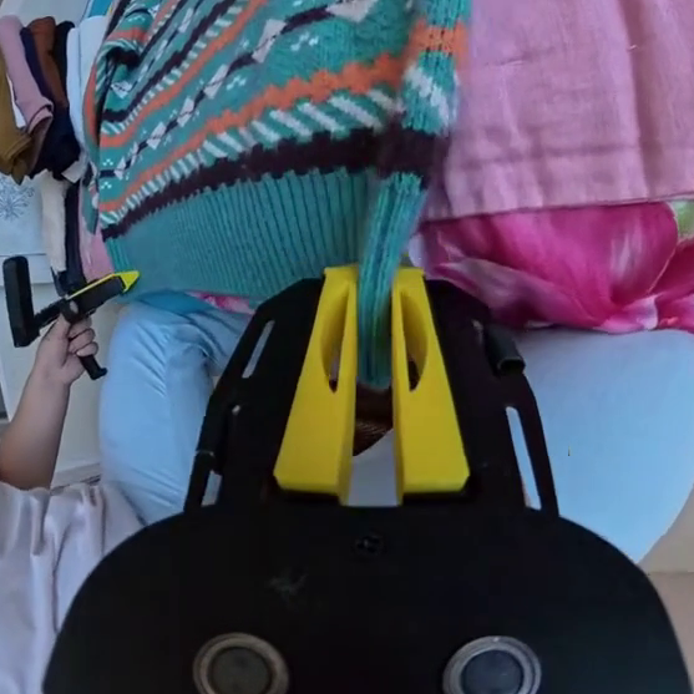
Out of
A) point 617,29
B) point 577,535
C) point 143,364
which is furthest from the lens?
point 143,364

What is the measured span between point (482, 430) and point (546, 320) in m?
0.12

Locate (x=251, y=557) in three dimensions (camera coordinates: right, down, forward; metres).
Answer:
(-0.015, 0.034, 0.051)

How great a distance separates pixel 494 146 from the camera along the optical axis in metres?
0.13

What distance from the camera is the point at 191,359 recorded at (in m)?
0.56

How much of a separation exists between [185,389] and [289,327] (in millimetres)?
483

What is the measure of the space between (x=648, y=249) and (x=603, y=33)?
0.10 meters

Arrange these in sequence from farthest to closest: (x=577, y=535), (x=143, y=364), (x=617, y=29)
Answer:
(x=143, y=364)
(x=617, y=29)
(x=577, y=535)

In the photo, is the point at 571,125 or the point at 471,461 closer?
the point at 471,461

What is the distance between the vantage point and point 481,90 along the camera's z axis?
118 millimetres

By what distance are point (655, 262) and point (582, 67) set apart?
0.304ft

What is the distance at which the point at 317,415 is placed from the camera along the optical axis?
0.08 m

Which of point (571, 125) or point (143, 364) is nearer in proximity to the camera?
point (571, 125)

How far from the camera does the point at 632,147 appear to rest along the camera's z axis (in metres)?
0.10

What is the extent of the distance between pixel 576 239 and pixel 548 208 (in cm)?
2.0

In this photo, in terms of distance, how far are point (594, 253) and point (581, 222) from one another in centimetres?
1.6

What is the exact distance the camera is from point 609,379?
0.449 feet

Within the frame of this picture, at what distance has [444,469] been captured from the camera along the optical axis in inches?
2.59

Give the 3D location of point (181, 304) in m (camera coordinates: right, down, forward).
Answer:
(-0.282, -0.062, 0.558)

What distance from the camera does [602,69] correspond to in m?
0.09

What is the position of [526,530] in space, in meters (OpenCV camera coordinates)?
(0.028, 0.032, 0.050)

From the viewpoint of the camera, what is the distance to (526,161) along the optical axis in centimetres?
12.3
